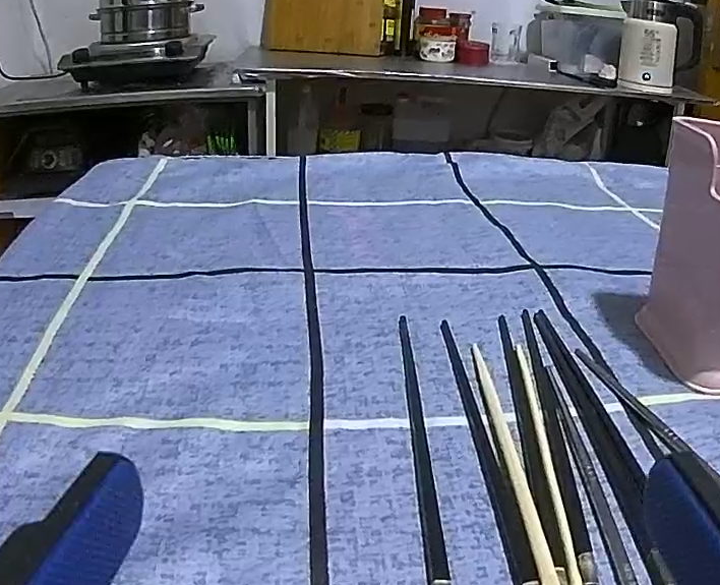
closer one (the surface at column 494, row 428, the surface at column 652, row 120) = The surface at column 494, row 428.
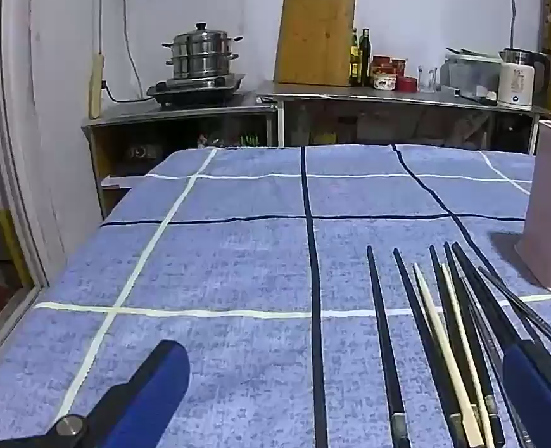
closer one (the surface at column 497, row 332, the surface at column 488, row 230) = The surface at column 497, row 332.
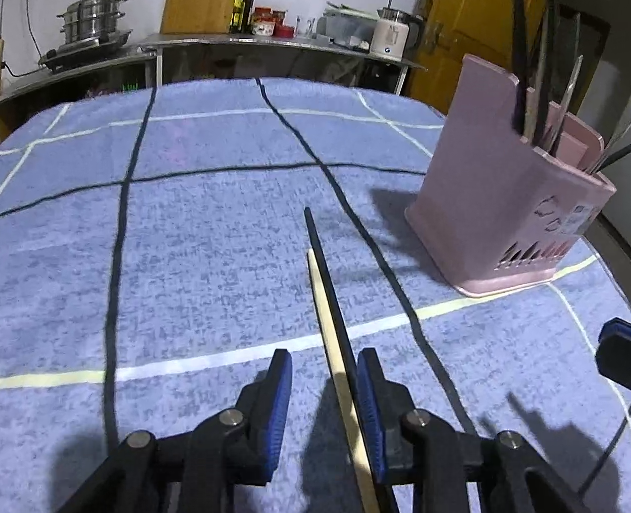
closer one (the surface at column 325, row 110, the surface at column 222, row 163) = The surface at column 222, row 163.
